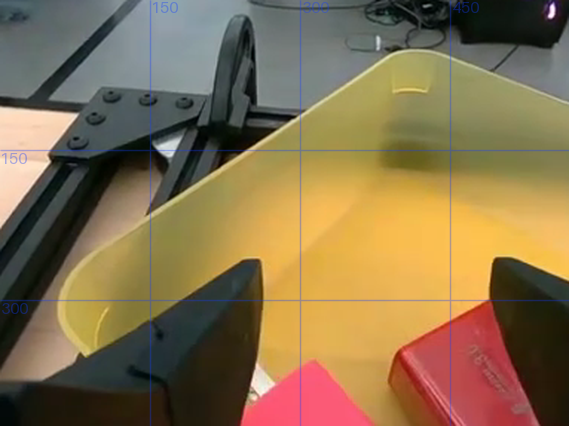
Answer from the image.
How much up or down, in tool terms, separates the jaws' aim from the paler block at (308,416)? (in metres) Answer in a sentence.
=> You need 0.057 m down.
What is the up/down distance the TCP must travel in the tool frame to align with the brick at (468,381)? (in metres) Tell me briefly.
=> Should be 0.050 m down.
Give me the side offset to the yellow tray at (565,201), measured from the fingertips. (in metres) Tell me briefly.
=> For the yellow tray at (565,201): 0.097 m to the right.
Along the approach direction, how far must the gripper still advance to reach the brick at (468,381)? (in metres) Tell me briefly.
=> Roughly 0.021 m.
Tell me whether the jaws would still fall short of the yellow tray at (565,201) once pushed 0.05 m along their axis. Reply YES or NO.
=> YES
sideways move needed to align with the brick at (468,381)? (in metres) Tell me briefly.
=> For the brick at (468,381): 0.032 m to the right.
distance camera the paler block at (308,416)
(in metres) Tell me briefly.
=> About 0.144 m.
